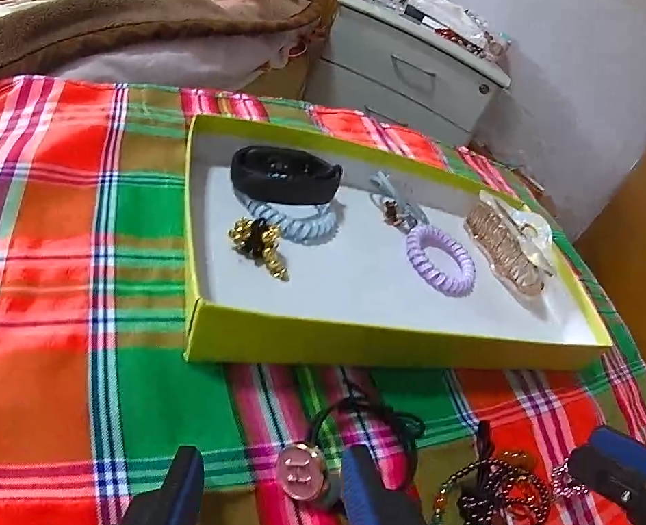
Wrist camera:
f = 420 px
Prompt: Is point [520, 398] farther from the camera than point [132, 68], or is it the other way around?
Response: Point [132, 68] is the farther one.

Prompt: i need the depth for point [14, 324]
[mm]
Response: It's about 129 mm away.

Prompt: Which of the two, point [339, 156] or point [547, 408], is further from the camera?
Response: Point [339, 156] is further.

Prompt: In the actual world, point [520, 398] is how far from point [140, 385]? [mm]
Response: I'd say 199 mm.

